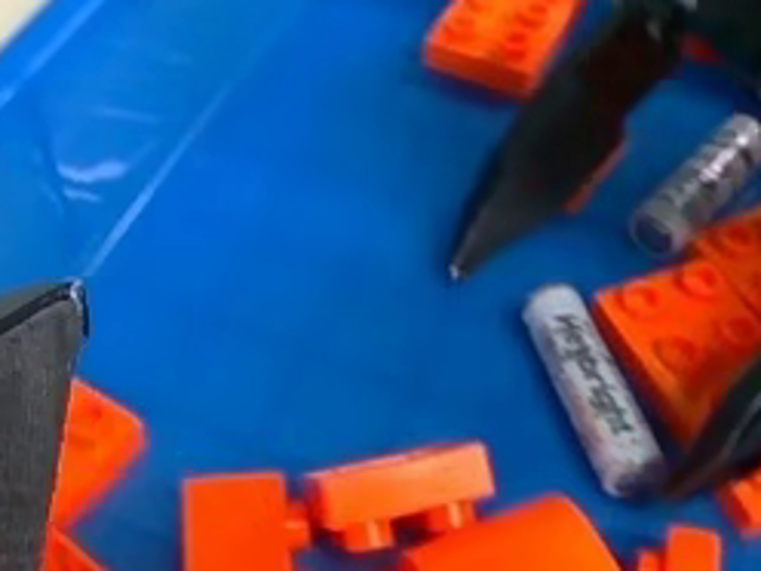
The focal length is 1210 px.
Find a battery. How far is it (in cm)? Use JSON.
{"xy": [606, 412], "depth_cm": 24.2}
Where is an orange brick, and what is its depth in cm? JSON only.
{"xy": [501, 29], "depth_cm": 32.6}
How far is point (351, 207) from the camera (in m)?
0.29
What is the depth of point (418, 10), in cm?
34.6
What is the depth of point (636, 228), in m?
0.28
